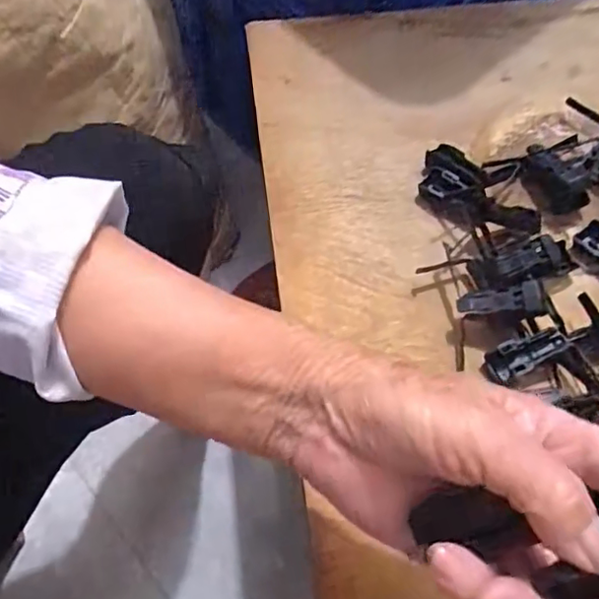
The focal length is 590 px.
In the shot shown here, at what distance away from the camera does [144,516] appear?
25.68 inches

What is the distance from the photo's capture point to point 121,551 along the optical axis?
0.642 meters

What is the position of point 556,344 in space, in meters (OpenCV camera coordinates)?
(0.150, 0.026, 0.354)

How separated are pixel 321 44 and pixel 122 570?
56.5cm

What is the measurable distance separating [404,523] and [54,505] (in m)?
0.554

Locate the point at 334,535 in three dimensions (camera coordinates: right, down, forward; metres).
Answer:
(0.018, 0.125, 0.316)

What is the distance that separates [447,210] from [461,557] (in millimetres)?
247

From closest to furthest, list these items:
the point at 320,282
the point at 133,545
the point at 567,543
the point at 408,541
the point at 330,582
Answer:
the point at 567,543
the point at 408,541
the point at 330,582
the point at 320,282
the point at 133,545

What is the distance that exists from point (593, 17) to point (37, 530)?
738 mm

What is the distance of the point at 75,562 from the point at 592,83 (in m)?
0.676

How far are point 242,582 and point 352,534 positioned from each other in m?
0.375

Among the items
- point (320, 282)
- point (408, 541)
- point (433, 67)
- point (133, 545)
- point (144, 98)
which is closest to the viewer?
point (408, 541)

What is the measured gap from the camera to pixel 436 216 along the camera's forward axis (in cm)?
40.2

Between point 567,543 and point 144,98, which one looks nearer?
point 567,543

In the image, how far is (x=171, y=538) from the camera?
0.646 metres

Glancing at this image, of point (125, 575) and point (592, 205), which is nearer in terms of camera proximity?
point (592, 205)

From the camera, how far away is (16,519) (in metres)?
0.417

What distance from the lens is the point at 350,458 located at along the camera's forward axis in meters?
0.223

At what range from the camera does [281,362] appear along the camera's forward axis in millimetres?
232

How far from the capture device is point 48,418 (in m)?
0.410

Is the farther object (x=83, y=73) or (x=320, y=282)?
(x=83, y=73)

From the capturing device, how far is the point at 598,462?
0.718 ft

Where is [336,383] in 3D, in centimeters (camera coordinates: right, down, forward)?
(1.4, 3.2, 22.3)
